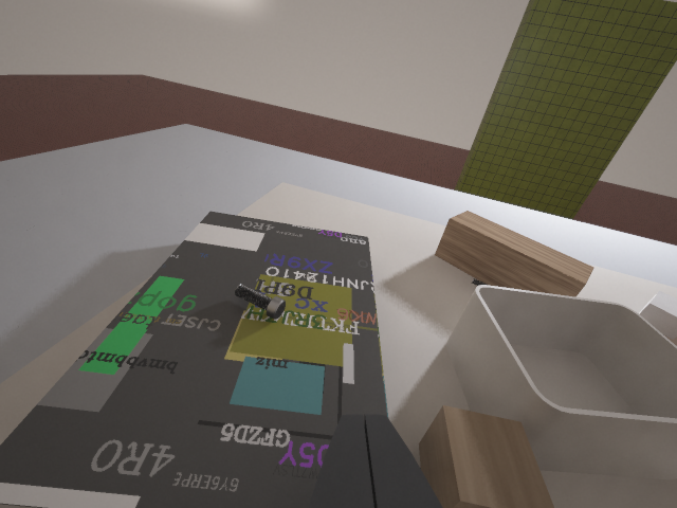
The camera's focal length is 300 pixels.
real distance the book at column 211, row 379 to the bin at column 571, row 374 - 24.0 cm
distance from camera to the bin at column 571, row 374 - 21.8 cm
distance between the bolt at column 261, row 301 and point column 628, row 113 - 230.1 cm
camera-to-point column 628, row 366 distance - 20.6 cm
